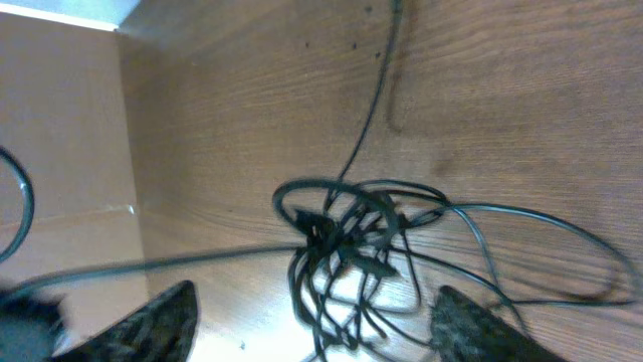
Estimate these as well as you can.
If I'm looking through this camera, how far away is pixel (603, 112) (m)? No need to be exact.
0.18 m
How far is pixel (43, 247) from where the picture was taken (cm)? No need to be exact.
68 cm
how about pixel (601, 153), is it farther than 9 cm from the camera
yes
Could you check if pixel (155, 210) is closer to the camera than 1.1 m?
yes
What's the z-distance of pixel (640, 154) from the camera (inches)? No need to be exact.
7 in
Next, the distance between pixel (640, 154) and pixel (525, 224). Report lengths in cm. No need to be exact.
7 cm
